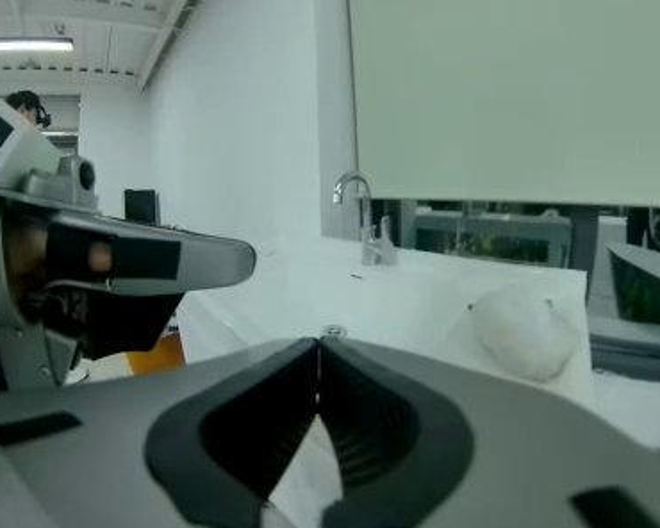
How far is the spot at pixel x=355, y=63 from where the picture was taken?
Around 86.4 cm
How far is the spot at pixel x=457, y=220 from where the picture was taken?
Around 87.3 cm
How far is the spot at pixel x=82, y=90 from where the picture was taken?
Around 228.7 cm
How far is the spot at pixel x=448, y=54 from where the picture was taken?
Around 64.5 cm
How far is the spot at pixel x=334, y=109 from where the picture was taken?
Around 81.8 cm
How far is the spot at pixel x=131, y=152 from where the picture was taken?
Around 294.7 cm
